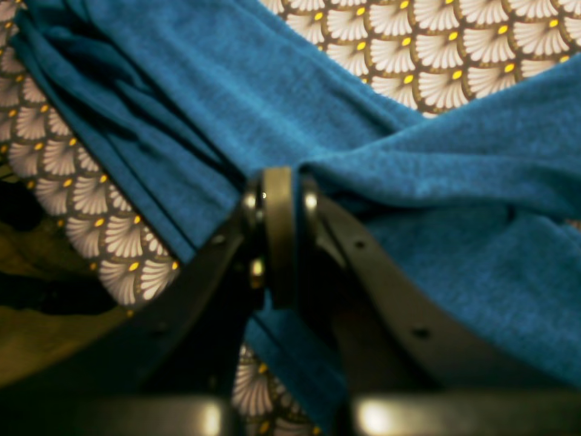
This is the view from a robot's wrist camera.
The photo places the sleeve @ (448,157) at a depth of 15.5cm.
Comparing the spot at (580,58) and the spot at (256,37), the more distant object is the spot at (256,37).
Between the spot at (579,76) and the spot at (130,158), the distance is 24.7cm.
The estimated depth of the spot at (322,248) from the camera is 8.7cm.
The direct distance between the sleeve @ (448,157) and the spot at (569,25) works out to 12.8cm.
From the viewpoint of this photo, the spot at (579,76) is 15.6cm away.
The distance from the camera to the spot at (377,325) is 6.2cm.
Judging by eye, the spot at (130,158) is 21.0cm from the camera.
